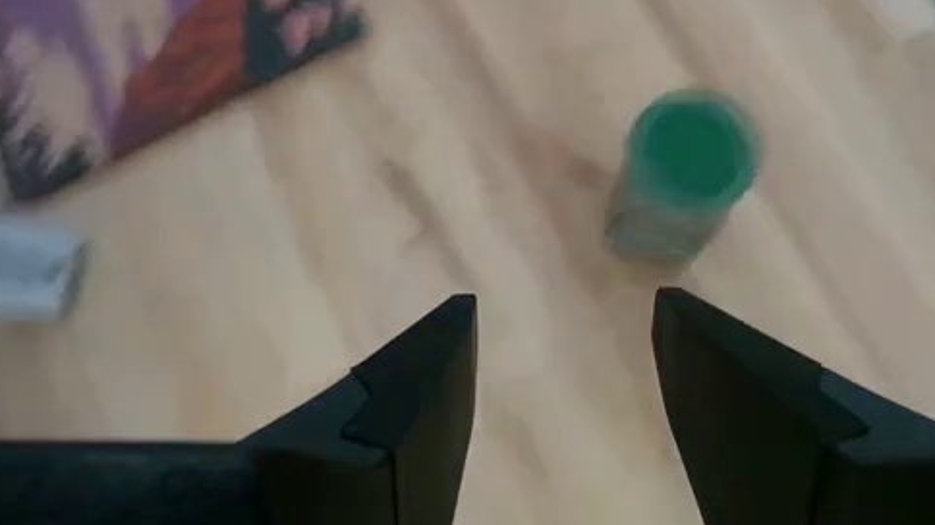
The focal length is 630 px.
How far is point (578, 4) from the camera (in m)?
0.35
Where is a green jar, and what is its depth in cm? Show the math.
Pixel: (694, 153)
Edge pixels: (625, 162), (743, 194)
Span in pixels = √((743 − 625)² + (194 − 162)²) = 122 px
Actual span ≈ 4.0 cm
Distance = focal length × actual span ÷ span in pixels = 630 × 4.0 ÷ 122 = 20.7 cm
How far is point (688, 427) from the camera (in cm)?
9.1
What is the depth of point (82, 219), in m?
0.34
